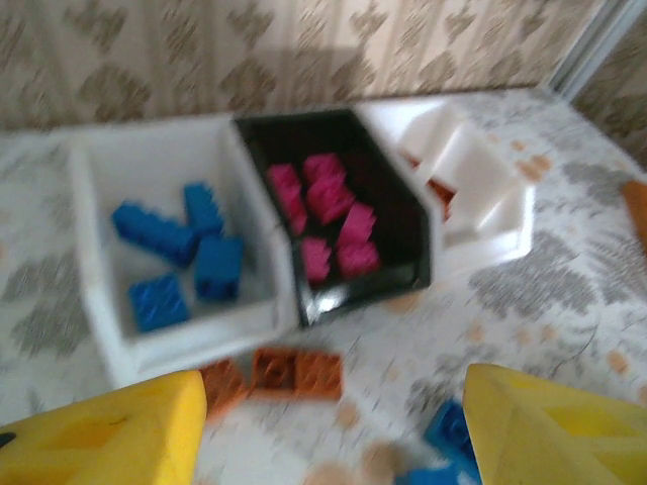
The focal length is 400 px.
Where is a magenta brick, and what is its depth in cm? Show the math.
Position in the image: (358, 260)
Edges: (338, 264), (378, 254)
Size in pixels = sqrt((378 - 338)^2 + (264 - 254)^2) = 41 px
Actual size: about 3.7 cm
Depth = focal length * actual size / size in pixels = 400 * 3.7 / 41 = 36.1 cm
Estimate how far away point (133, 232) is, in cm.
30.6
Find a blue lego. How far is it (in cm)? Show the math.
Position in the image: (160, 234)
Edges: (146, 249), (162, 217)
Size in pixels = sqrt((162 - 146)^2 + (249 - 217)^2) = 36 px
Actual size: about 2.9 cm
Depth = focal length * actual size / size in pixels = 400 * 2.9 / 36 = 32.2 cm
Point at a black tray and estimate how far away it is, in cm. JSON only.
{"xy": [281, 138], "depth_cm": 36.0}
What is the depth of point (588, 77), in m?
0.665
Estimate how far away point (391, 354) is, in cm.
31.7
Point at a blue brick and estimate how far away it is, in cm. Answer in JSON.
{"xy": [156, 298], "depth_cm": 26.0}
